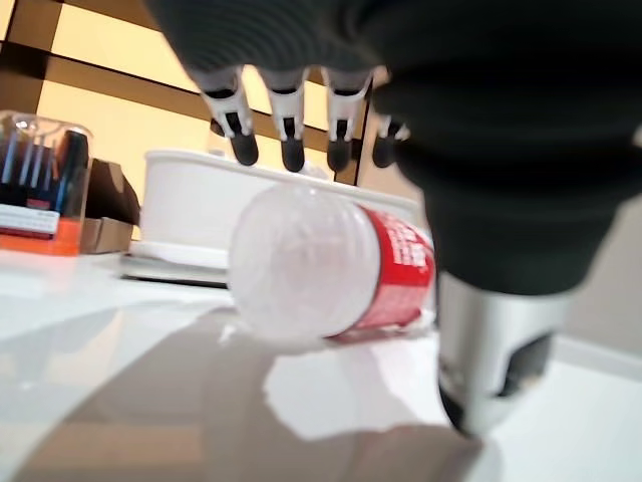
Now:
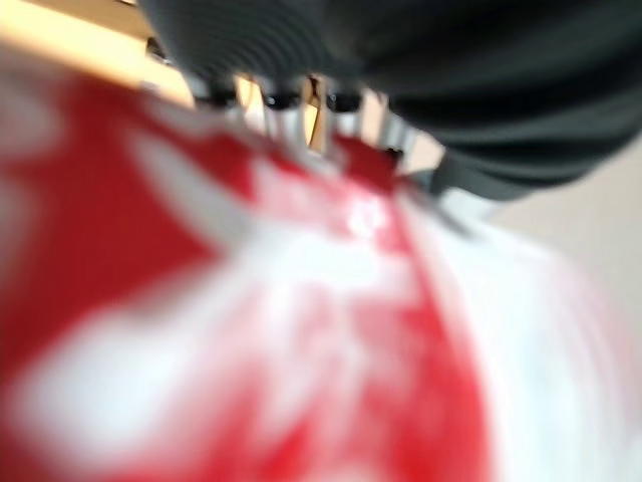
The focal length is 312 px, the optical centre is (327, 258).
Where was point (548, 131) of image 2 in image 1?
on the gripper
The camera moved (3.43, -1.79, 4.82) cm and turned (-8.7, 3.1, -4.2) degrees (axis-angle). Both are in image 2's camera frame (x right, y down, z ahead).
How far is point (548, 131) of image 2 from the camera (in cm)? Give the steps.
Match in image 1: it moves with the camera, so can't triangulate
Estimated depth ≈ 4.8 cm
